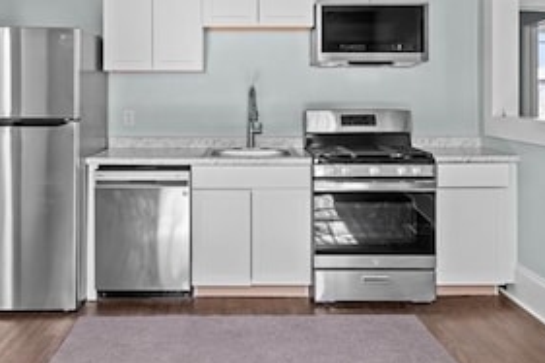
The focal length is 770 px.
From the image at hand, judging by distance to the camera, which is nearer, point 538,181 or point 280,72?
point 538,181

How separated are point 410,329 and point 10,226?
227 cm

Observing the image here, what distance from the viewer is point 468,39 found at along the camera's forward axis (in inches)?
210

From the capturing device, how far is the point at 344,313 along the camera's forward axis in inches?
175

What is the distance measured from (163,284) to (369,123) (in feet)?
5.72

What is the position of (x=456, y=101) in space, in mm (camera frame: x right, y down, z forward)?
(1269, -554, 5379)

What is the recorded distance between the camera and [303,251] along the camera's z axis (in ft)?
15.3

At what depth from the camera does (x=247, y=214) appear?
15.3ft

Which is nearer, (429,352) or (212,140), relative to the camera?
(429,352)

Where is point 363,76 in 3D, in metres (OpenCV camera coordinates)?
(0.62, -0.73, 5.32)

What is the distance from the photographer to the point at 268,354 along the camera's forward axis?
3.67 meters

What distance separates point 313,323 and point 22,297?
165cm

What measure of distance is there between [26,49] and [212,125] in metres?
1.50

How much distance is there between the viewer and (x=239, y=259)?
467 centimetres

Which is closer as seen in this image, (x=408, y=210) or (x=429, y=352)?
(x=429, y=352)

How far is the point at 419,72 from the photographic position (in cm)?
534

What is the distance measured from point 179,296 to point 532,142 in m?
2.25

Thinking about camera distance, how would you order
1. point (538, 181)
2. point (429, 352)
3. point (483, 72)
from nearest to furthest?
point (429, 352) < point (538, 181) < point (483, 72)

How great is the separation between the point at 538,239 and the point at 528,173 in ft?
1.29

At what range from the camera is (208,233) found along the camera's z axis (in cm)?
465

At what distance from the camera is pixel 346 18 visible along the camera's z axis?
16.0 feet

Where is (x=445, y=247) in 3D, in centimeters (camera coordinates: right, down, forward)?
(104, 40, 477)

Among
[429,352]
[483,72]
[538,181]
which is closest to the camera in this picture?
[429,352]
